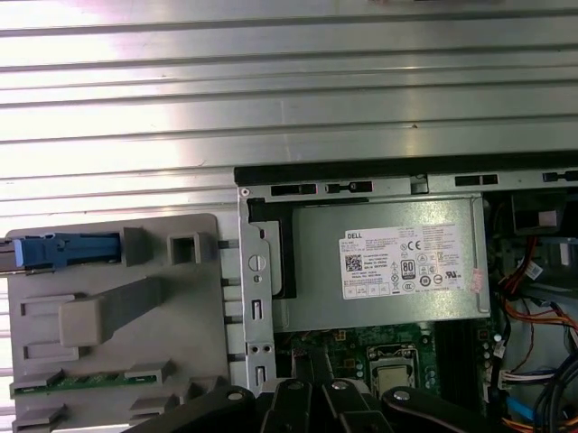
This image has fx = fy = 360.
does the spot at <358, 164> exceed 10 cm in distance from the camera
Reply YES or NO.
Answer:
YES
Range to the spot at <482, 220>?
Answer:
approximately 22.4 cm
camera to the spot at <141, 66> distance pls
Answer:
approximately 38.1 cm
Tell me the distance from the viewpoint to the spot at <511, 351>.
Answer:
approximately 35.7 cm
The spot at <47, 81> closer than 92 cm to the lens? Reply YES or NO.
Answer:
YES
